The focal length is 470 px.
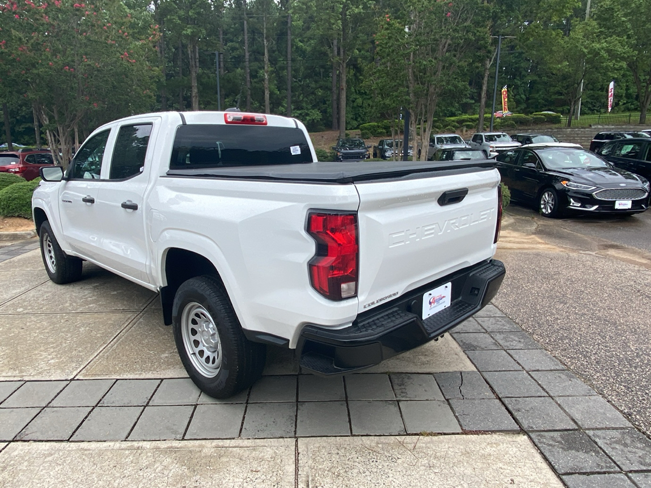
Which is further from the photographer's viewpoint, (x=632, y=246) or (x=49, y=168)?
(x=632, y=246)

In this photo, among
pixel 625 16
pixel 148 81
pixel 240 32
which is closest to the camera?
pixel 148 81

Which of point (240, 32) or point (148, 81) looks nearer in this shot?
point (148, 81)

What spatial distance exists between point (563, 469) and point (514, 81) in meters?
58.4

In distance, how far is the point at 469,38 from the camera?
1246 centimetres

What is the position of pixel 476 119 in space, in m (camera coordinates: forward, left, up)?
(43.78, -13.81, 11.38)

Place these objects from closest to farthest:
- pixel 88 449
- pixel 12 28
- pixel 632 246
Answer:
pixel 88 449 < pixel 632 246 < pixel 12 28

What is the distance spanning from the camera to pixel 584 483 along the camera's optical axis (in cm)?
235

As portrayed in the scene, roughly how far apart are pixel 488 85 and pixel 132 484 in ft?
182

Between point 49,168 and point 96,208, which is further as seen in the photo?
point 49,168

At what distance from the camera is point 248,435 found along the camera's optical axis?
2.71m

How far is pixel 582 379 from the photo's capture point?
133 inches

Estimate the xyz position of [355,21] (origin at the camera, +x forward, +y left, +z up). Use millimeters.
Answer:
(36716, -2313, 17254)

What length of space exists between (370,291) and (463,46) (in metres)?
12.3

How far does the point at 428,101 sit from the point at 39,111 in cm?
1244

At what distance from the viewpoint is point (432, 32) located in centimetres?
1235

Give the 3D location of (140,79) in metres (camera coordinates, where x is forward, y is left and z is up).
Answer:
(19.22, 7.65, 6.77)

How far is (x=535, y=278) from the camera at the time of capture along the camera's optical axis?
587 centimetres

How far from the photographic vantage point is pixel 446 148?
50.8ft

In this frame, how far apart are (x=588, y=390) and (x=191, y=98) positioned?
4031 cm

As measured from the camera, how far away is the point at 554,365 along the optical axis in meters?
3.57

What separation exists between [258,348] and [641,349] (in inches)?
122

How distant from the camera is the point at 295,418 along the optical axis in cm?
289
